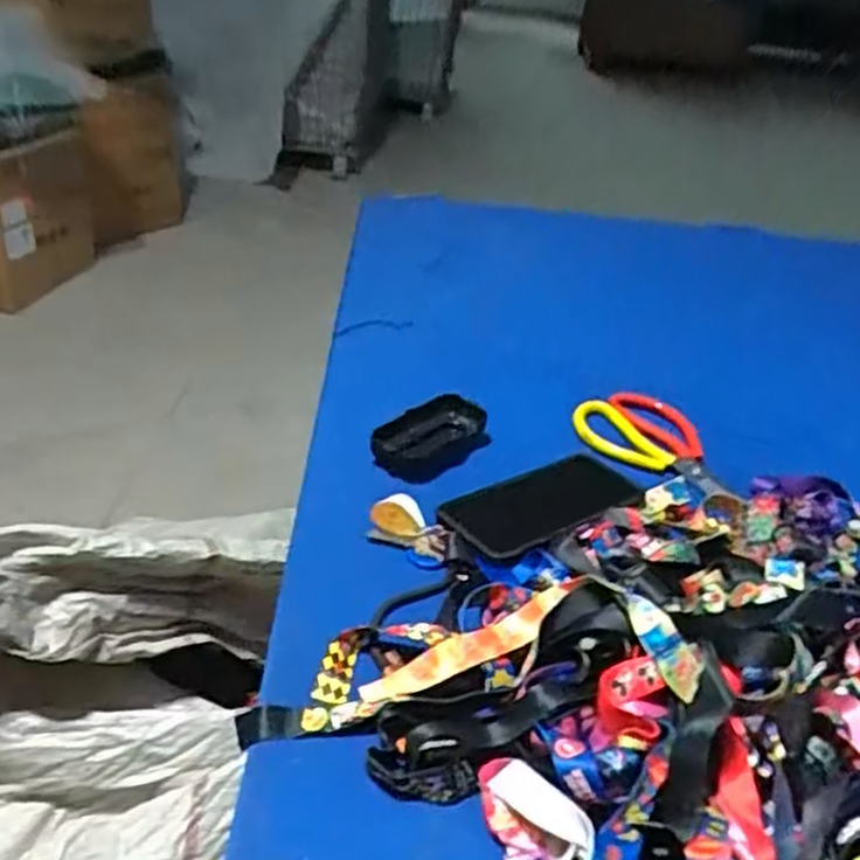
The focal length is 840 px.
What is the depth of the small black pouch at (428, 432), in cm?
72.1
